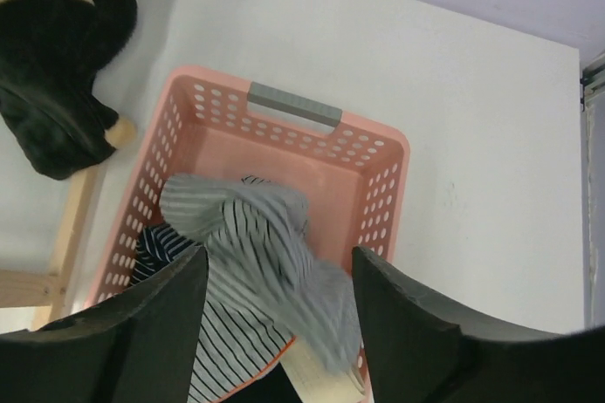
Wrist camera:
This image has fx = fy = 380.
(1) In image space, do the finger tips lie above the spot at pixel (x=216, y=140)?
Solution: No.
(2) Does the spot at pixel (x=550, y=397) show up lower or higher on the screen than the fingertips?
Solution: The spot at pixel (x=550, y=397) is lower in the image.
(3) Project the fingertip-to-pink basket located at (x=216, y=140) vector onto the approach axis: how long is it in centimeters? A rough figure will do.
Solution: Close to 21 cm.
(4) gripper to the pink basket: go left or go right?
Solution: Hmm, left.
